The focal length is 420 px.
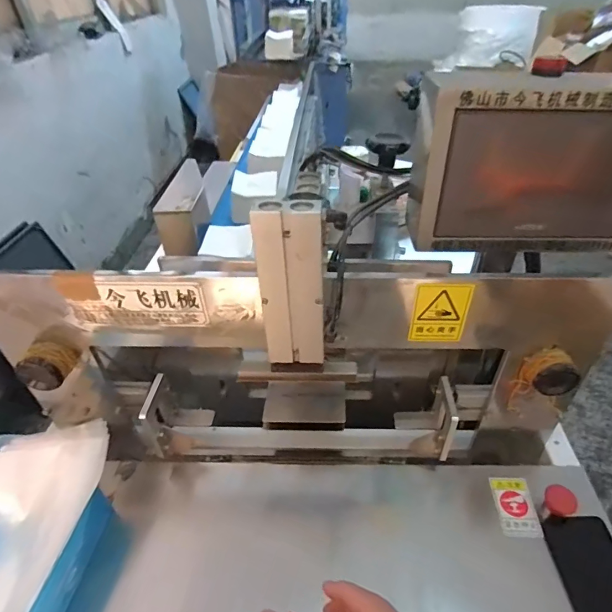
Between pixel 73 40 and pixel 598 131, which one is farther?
pixel 73 40

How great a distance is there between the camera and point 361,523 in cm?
65.0

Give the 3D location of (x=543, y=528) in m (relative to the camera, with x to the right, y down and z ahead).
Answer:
(0.301, 0.283, 0.490)

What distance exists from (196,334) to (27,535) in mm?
290

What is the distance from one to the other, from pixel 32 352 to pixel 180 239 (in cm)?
46.9

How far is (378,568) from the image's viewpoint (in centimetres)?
59.7

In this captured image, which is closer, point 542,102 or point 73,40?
point 542,102

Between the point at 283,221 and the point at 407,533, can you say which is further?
the point at 407,533

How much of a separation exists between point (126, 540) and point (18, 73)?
1708 millimetres

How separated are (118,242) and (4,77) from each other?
967mm

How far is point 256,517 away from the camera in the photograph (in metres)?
0.67

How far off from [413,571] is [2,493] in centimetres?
53.9

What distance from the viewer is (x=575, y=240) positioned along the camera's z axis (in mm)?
439

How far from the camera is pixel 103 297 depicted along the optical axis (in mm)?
458

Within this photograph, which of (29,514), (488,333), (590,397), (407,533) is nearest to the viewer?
(29,514)

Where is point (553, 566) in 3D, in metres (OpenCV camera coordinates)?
(0.298, 0.314, 0.463)

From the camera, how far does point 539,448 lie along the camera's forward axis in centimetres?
59.5

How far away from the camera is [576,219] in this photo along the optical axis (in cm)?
42.6

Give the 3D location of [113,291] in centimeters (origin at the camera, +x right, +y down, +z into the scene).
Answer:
(-20.0, -1.3, 45.3)

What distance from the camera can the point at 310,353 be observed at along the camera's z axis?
46.1cm

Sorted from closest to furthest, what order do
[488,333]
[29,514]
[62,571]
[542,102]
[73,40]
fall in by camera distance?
[542,102] → [62,571] → [29,514] → [488,333] → [73,40]

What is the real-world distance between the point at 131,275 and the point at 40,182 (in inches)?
62.57

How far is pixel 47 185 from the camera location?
174.8 cm
